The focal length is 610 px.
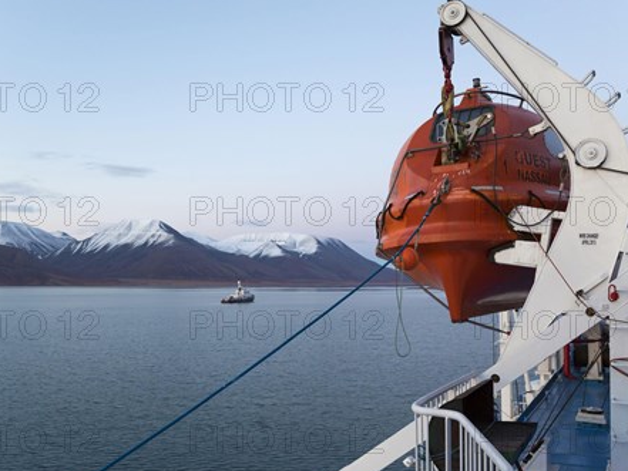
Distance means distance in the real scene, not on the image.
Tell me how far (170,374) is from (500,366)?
3374cm

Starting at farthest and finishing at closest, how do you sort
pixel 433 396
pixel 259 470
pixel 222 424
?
pixel 222 424
pixel 259 470
pixel 433 396

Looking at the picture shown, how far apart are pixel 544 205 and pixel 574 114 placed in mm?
2253

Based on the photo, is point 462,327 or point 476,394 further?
point 462,327

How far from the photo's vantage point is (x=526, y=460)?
22.5ft

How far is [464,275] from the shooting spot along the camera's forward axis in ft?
26.7

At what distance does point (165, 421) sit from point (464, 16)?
22.5m

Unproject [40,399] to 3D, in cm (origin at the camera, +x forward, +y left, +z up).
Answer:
(3067, 1362, -817)

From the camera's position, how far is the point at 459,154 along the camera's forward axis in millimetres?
8358

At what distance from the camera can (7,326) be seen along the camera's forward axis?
79.1 meters

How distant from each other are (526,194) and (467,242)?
1.12m

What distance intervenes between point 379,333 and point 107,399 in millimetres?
41396

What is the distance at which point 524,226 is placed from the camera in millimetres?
7571

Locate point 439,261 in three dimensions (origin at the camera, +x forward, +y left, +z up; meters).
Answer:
(8.27, -1.70, -0.35)

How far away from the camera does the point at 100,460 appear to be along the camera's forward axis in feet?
64.7

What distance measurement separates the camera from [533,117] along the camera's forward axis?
371 inches

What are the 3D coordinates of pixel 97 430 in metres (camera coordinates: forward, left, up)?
(23.77, 8.39, -7.57)

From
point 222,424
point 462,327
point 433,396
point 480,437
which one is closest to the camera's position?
point 480,437

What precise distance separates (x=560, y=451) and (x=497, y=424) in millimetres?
2444

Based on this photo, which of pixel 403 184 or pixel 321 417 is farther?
pixel 321 417

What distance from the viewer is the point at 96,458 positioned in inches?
782

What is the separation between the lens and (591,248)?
245 inches

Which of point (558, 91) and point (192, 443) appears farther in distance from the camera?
point (192, 443)
